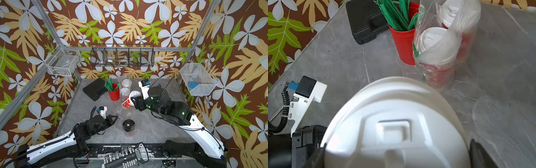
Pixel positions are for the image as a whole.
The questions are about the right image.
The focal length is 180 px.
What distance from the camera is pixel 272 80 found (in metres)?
0.713

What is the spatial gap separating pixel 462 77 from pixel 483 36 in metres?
0.153

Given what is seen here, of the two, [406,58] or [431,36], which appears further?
[406,58]

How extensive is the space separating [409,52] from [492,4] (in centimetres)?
37.8

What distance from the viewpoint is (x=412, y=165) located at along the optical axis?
3.50 inches

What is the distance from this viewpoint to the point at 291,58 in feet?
2.452

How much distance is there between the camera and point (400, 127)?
0.288 ft

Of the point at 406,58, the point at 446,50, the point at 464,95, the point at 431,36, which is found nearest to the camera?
the point at 446,50

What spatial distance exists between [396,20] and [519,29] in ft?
1.234

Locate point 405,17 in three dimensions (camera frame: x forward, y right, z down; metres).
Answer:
(0.507, 0.010, -0.178)

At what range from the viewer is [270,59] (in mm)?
669

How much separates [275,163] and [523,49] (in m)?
0.629

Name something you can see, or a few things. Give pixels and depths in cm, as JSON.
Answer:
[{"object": "white dome lid", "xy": [395, 145], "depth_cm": 8.8}]

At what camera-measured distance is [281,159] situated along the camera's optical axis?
11.04 inches

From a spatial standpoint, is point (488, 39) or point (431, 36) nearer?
point (431, 36)

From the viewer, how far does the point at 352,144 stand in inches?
3.48

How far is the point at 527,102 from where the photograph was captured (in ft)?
1.612

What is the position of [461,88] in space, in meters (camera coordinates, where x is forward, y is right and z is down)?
(0.536, 0.162, 0.007)
